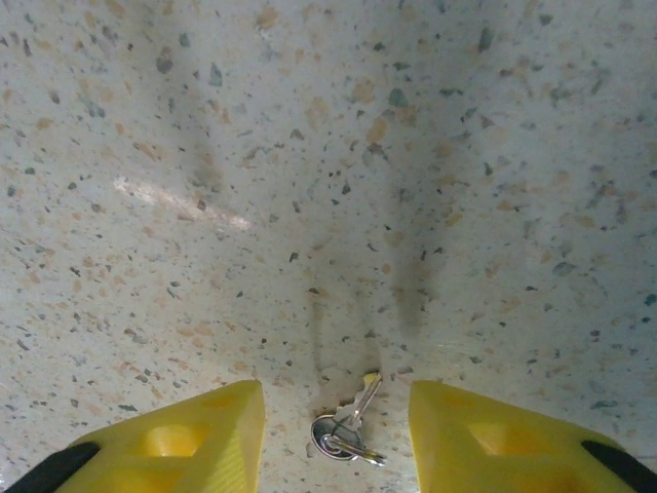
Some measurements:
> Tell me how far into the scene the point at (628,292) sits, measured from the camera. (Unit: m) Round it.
0.08 m
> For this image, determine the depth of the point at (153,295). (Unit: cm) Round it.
10 cm
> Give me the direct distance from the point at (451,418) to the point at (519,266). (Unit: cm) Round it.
3 cm
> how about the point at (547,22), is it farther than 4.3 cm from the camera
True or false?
True
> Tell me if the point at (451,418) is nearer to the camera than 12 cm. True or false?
True
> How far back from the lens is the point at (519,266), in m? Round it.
0.08 m
